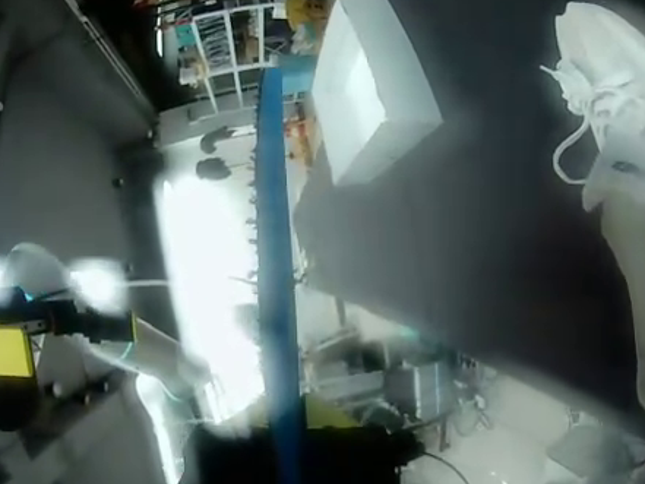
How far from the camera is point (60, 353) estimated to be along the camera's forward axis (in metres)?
2.269

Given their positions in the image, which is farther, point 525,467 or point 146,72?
point 146,72

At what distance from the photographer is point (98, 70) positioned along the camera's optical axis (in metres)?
2.826

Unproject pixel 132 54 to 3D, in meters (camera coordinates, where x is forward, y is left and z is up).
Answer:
(3.427, 2.753, 3.010)

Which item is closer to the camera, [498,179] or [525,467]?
[498,179]

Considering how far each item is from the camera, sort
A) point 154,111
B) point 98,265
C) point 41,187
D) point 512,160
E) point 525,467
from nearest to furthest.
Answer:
point 512,160, point 525,467, point 41,187, point 98,265, point 154,111

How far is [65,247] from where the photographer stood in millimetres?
2667

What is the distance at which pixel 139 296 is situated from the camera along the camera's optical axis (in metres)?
4.135

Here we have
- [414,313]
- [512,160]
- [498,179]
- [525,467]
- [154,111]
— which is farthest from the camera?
[154,111]

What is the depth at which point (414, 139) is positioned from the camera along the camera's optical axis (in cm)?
50.5

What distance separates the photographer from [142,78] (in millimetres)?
3896

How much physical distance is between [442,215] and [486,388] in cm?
148.6

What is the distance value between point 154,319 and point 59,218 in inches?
87.73

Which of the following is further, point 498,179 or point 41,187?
point 41,187

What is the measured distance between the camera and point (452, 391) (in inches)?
69.35

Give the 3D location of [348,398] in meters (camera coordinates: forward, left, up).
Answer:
(2.056, -0.211, -1.137)

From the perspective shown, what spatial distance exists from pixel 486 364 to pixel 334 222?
37.43 inches

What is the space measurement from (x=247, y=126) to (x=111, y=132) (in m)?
2.178

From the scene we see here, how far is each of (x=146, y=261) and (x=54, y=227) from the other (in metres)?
1.833

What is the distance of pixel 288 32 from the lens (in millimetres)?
3373

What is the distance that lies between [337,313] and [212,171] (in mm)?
2839

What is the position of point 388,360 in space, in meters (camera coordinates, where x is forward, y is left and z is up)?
(2.283, -0.536, -0.921)

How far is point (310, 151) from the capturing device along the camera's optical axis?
4.800 metres
